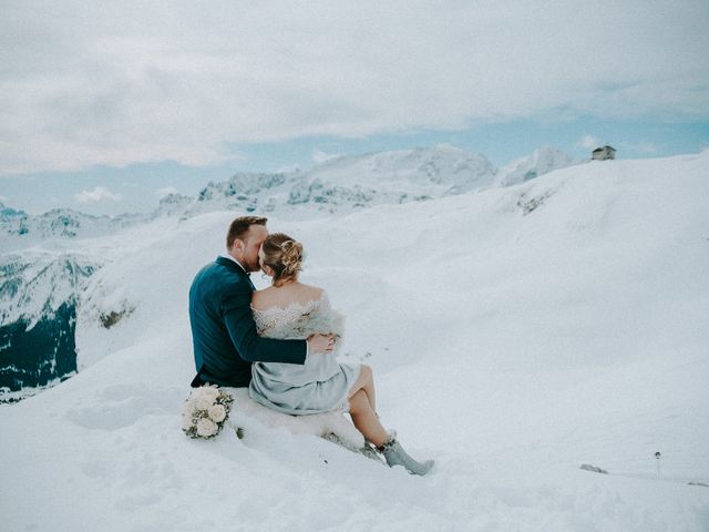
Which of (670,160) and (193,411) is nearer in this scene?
(193,411)

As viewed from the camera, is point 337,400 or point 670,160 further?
point 670,160

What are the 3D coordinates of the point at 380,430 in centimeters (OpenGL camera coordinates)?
(40, -253, -643)

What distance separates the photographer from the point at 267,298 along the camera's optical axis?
5785 millimetres

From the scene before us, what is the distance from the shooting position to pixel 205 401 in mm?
5250

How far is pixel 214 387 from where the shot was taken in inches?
218

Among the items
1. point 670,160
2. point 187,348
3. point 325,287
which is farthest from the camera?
point 670,160

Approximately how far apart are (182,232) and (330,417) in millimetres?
41449

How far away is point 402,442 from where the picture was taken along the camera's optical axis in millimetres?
13297

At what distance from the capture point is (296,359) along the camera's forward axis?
5.64 metres

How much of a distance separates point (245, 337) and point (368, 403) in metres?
2.31

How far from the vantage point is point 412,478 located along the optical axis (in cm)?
577

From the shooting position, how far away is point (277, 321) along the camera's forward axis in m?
5.78

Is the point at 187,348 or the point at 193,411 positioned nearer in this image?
the point at 193,411

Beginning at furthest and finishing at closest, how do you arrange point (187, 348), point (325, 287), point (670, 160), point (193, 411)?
1. point (670, 160)
2. point (325, 287)
3. point (187, 348)
4. point (193, 411)

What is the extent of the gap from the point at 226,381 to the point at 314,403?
1.41m

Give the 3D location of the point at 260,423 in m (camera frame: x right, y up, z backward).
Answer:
(-1.33, -2.25, -5.95)

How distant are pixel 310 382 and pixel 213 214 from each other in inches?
1758

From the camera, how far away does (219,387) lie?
6.39m

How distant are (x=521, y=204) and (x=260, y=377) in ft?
157

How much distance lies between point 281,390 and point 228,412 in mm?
844

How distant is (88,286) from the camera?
42594mm

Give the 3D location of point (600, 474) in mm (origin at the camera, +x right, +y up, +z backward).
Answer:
(3586, -3038, -6074)
